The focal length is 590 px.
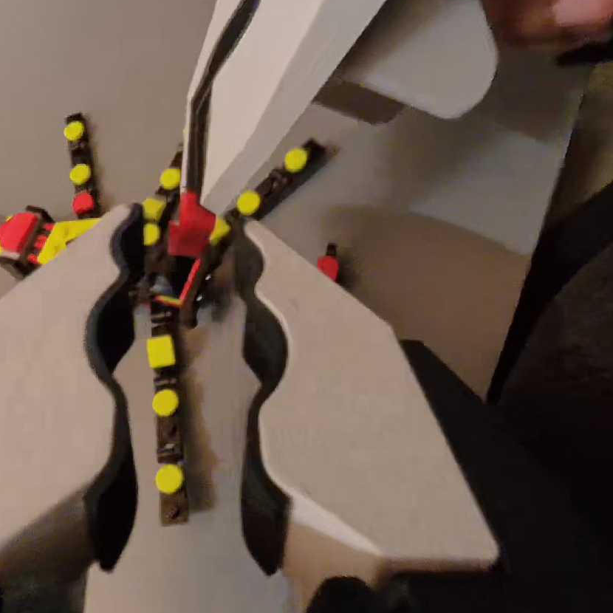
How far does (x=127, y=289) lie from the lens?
10.1cm

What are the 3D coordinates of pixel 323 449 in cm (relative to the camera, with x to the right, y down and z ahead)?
(0.1, 1.8, 7.8)

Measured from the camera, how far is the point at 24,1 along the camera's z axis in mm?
282

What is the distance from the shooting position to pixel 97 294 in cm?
9.8

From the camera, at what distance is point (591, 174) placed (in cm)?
33.6

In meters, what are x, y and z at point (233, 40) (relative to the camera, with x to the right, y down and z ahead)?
(-0.018, -0.063, 0.135)

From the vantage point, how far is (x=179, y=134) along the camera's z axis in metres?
0.242

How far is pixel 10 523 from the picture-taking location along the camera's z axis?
0.206 ft

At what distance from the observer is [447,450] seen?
8.1 cm

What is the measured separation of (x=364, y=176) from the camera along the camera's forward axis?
23.1 centimetres

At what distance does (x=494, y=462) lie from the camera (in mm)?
81
